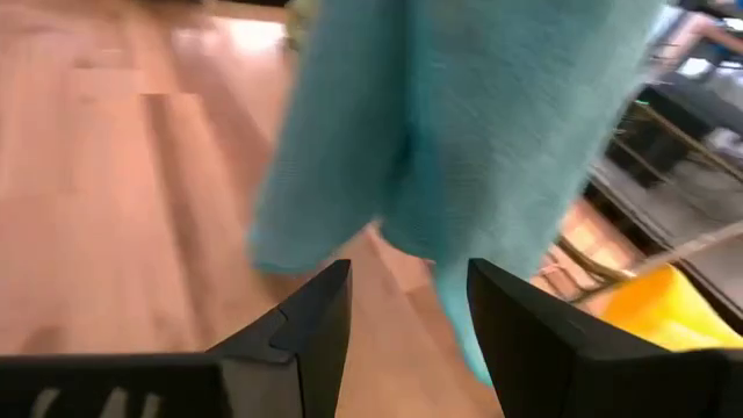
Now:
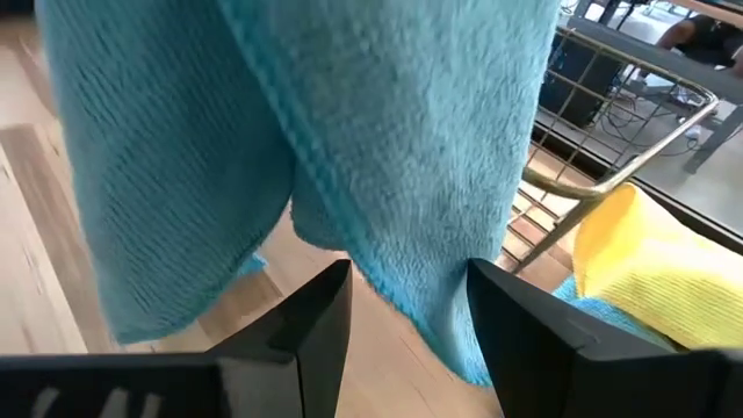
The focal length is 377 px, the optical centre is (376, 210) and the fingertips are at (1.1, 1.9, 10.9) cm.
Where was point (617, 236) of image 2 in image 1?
[644, 312]
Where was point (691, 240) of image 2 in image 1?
[719, 333]
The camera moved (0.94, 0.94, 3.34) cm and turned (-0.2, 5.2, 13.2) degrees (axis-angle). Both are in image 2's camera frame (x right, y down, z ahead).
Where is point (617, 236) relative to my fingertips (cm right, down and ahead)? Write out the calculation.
In image 1: (644, 312)
Lens distortion: small, but the shift is too small to rely on once the turn is undone
Estimated depth: about 26.0 cm
Right of the camera: about 16.8 cm
Down from the camera: about 1.8 cm
From the fingertips = (right, down, depth) - fingertips = (16.8, 1.8, 26.0) - (1.1, 1.9, 10.9) = (15.7, -0.1, 15.1) cm
If I closed now, would that point be between the fingertips? no
